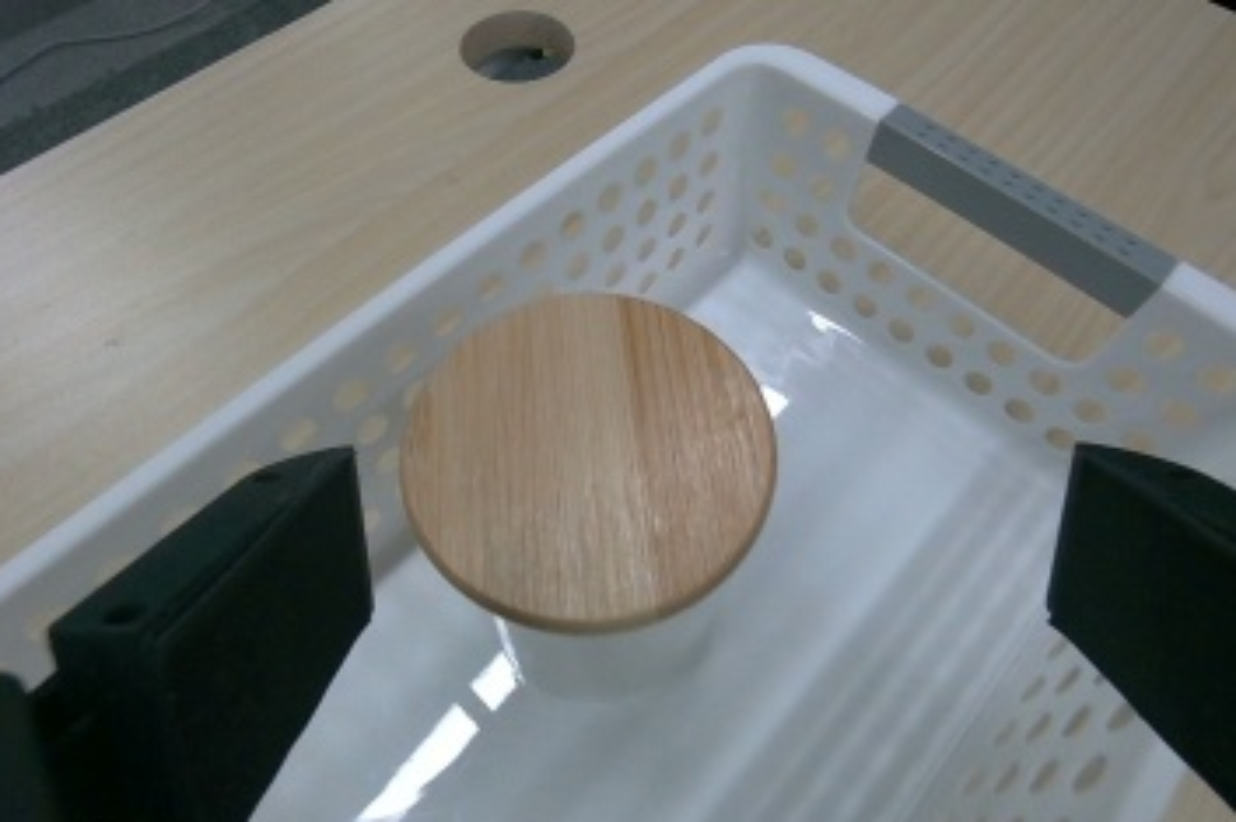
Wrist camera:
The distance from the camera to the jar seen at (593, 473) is 13 centimetres.
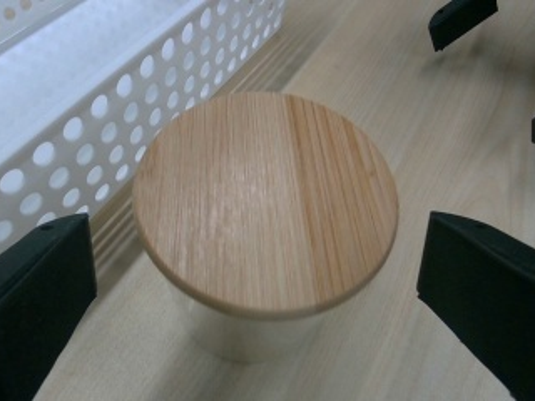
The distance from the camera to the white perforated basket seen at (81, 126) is 14 centimetres.
